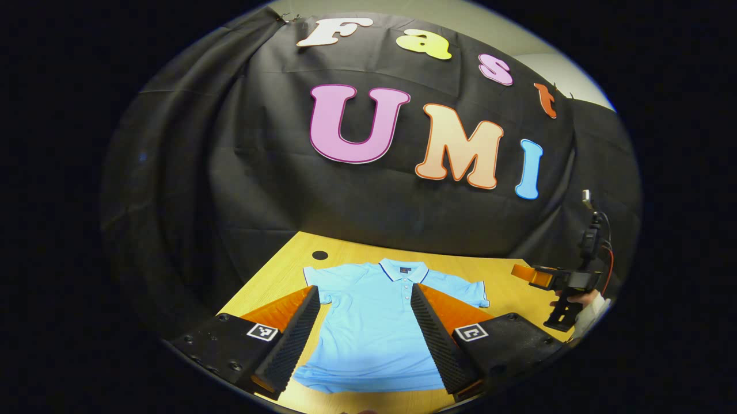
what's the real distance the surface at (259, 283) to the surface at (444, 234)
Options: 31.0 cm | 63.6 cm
63.6 cm
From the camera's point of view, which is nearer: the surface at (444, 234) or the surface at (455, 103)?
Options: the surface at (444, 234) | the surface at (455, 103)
the surface at (455, 103)
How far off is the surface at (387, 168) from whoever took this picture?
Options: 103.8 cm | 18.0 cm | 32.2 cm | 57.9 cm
57.9 cm
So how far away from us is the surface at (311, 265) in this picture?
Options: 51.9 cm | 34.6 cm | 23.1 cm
51.9 cm
